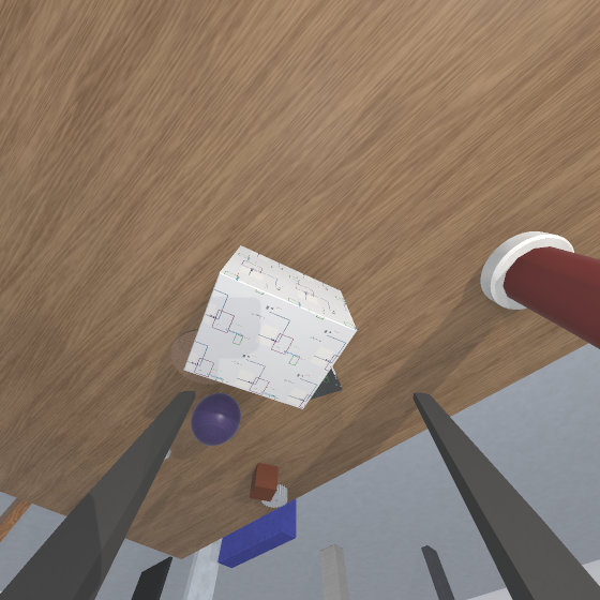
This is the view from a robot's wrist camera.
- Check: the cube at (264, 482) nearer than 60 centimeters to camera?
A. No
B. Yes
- B
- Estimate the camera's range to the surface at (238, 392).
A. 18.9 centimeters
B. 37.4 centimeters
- B
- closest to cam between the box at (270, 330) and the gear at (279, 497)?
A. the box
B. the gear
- A
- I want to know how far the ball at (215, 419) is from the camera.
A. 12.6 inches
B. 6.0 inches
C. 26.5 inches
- A
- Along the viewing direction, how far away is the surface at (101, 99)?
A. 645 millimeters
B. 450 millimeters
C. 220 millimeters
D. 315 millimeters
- C
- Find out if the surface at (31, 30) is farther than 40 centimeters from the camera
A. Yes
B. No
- B
